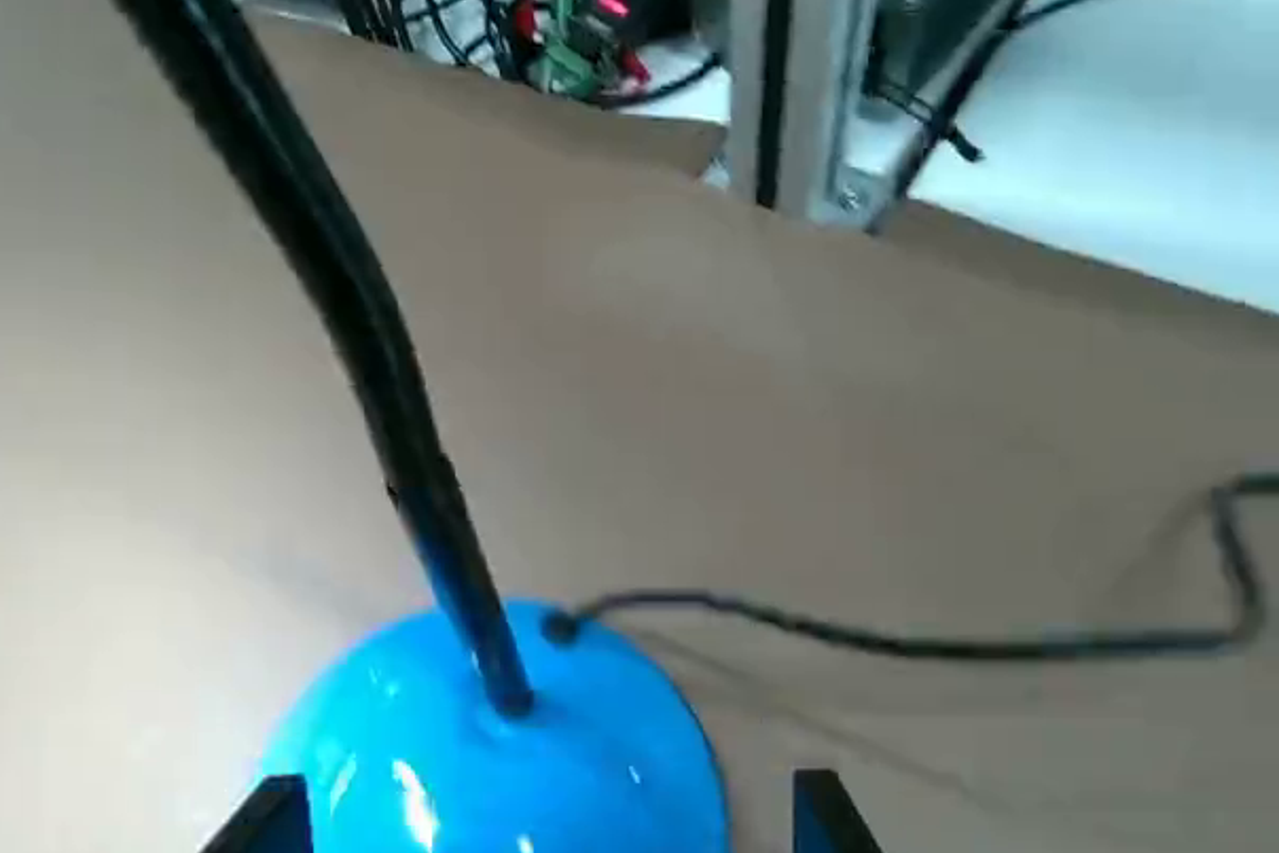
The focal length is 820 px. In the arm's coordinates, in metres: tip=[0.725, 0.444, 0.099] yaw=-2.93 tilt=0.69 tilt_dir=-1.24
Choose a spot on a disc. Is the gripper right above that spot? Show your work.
Disc: at (507, 801)
Going straight down, the gripper lands at: (600, 843)
Offset right in the picture ≈ -0.024 m
Offset up in the picture ≈ 0.010 m
Picture right, in the arm's axes = (cos(yaw), sin(yaw)) = (cos(-2.93), sin(-2.93)) = (-0.978, -0.210)
Picture up, in the arm's axes = (-sin(yaw), cos(yaw)) = (0.210, -0.978)
Move = offset right × picture right + offset up × picture up = -0.024 × (-0.978, -0.210) + 0.010 × (0.210, -0.978) = (0.026, -0.005) m
Goal = tip + move = (0.725, 0.444) + (0.026, -0.005) = (0.751, 0.439) m
Distance to move = √(0.026² + (-0.005)²) = 0.026 m
Lined up (within 0.02 m)? 0.026 ≥ 0.02, so no
